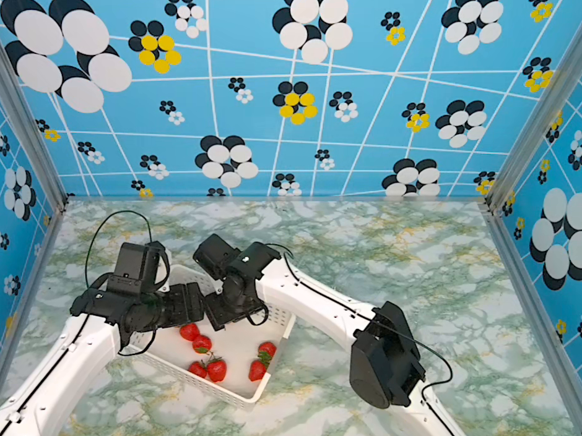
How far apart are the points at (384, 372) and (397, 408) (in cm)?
6.8
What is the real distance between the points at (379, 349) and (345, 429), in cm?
33.8
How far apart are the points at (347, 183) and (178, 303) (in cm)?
67.1
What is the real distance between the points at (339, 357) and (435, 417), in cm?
31.8
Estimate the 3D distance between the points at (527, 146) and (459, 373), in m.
0.577
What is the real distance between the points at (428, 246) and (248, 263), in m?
0.612
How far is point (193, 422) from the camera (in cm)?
86.4
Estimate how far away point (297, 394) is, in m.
0.896
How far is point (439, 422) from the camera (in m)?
0.635
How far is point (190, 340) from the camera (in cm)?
94.6
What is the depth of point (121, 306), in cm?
59.1
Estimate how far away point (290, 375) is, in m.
0.920
